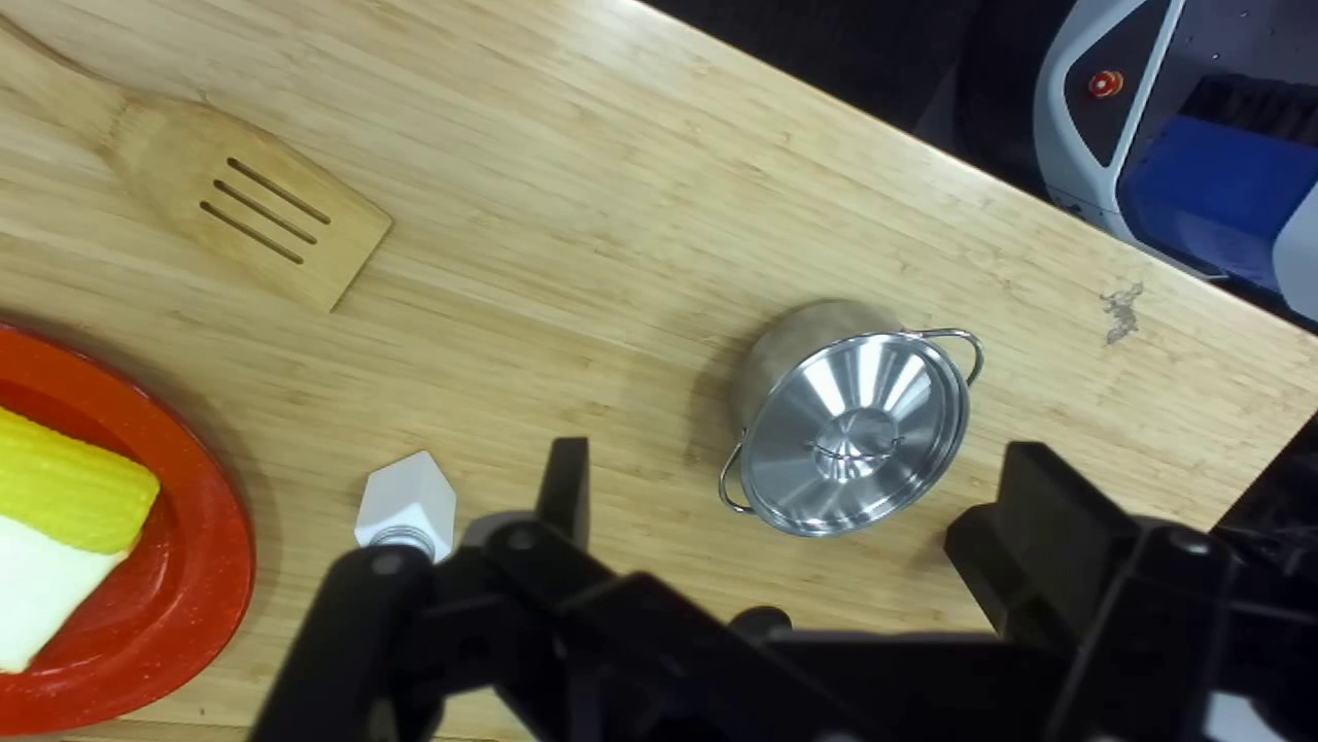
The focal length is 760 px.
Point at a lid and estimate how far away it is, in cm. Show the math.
Location: (798, 479)
Edges: (743, 488), (962, 378)
Size in pixels = √((962 - 743)² + (488 - 378)²) = 245 px
Real size ≈ 12.4 cm
Depth = focal length · real size / size in pixels = 760 · 12.4 / 245 = 38.5 cm
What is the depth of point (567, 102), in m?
0.338
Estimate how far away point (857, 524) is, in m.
0.411
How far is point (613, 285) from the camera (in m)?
0.384
